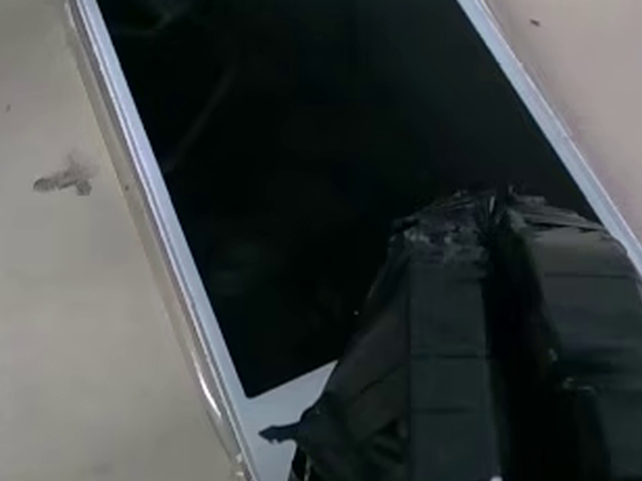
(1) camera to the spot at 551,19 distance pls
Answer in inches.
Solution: 4.7 inches
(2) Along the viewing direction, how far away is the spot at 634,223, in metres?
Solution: 0.109 metres
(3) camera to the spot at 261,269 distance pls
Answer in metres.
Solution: 0.108 metres
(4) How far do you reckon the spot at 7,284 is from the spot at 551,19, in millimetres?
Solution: 86 millimetres
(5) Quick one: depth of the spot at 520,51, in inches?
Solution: 4.6 inches
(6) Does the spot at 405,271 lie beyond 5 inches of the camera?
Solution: No
